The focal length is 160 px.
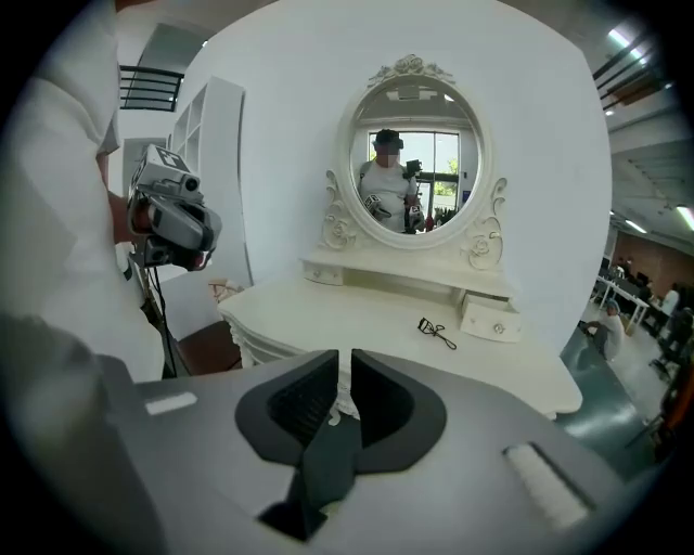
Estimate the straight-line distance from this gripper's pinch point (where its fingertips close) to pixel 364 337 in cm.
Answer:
27.8

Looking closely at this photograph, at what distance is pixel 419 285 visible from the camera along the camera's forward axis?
583 mm

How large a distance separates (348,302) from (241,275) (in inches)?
35.84

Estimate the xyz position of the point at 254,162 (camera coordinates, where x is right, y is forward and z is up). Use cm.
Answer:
(-54.4, 77.0, 66.0)

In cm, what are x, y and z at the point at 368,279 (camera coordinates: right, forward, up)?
(8.1, 63.8, -1.7)

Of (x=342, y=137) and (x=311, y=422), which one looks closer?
(x=311, y=422)

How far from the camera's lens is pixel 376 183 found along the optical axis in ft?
1.87

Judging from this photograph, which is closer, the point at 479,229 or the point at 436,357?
the point at 436,357

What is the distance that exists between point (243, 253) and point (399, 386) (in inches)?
48.09

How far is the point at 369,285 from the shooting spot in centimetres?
60.3

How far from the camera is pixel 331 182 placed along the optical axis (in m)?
0.59

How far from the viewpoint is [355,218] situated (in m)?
0.60

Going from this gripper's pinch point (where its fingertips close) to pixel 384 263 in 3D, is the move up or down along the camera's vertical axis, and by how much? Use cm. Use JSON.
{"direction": "up", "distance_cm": 9.1}

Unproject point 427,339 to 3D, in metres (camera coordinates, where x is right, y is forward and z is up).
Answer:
(0.190, 0.349, -0.153)

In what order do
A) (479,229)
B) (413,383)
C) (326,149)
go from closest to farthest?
(413,383)
(479,229)
(326,149)

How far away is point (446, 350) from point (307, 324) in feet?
1.10

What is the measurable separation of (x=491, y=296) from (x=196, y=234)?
0.65 m

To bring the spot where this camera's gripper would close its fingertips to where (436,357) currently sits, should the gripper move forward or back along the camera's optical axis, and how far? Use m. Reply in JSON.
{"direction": "forward", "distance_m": 0.196}

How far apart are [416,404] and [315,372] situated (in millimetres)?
50

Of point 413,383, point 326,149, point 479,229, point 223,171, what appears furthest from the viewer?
point 223,171

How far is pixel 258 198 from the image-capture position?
2.768 ft

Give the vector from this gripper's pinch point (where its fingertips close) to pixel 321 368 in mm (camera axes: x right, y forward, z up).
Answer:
(-7, -26, 3)

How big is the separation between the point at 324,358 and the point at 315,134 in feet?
2.73

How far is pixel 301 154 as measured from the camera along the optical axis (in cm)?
63.7

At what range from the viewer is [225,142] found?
68.5 centimetres

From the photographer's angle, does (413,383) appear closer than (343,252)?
Yes

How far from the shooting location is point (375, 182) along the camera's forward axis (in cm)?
57.0
